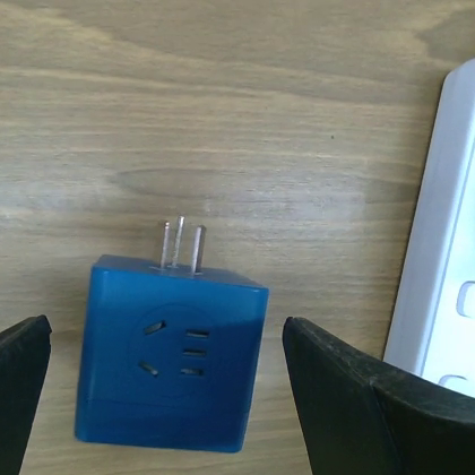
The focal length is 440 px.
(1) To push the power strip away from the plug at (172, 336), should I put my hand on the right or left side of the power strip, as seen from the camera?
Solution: left
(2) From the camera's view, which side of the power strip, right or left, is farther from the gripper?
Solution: right
